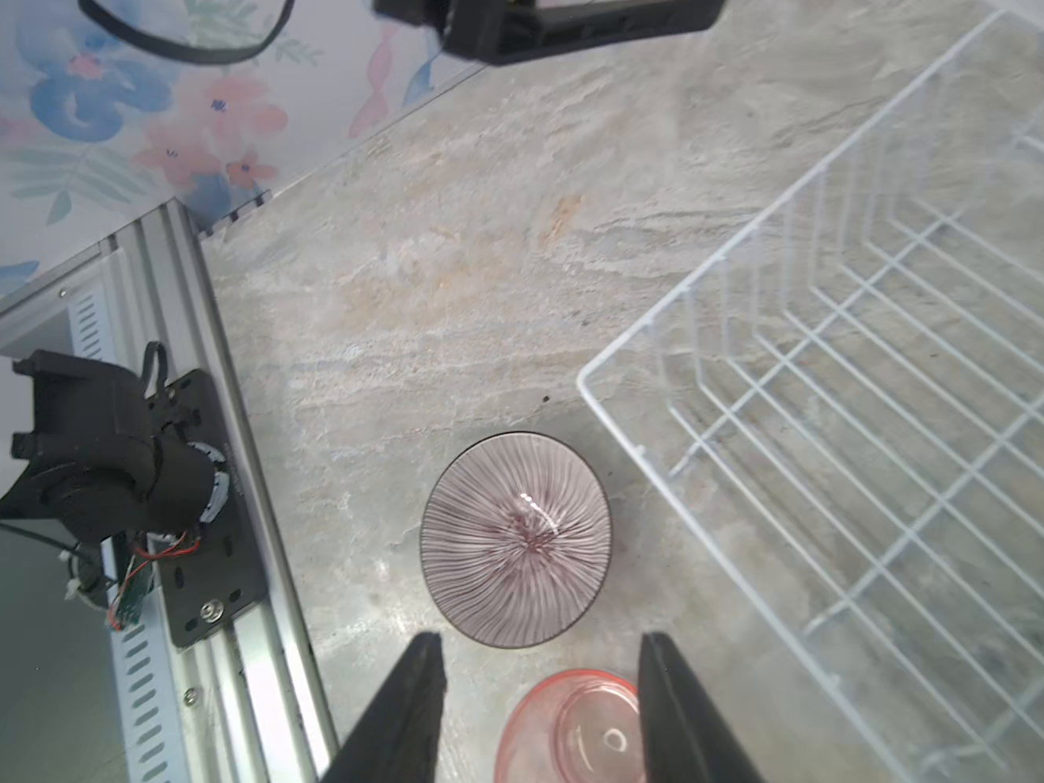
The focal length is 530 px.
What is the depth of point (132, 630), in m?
0.39
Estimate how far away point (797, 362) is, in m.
0.37
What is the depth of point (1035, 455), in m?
0.32
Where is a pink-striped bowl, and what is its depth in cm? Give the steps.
Position in the image: (515, 537)
Edge pixels: (419, 539), (613, 539)
Size in pixels = 613 − 419 = 194 px
Physical size ≈ 12.6 cm
Depth = focal length × physical size / size in pixels = 530 × 12.6 / 194 = 34.4 cm
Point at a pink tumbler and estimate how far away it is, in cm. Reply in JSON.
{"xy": [582, 738], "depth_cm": 31.1}
